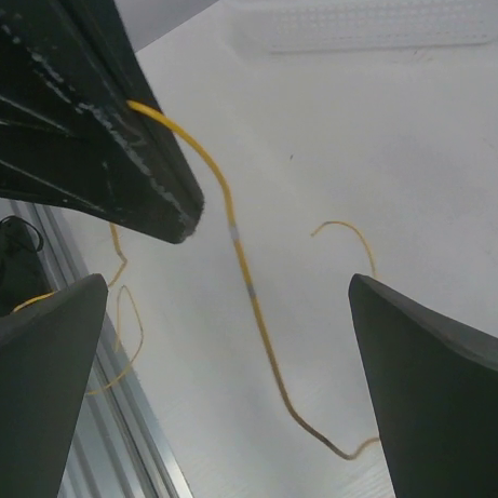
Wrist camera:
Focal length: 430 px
How far does the camera sit from the white basket seen at (287,14)?
=> 47.9 cm.
Would the tool's pointing direction hit within 5 cm of the white basket seen at (287,14)? Write 1 for yes and 0 for no.
=> 0
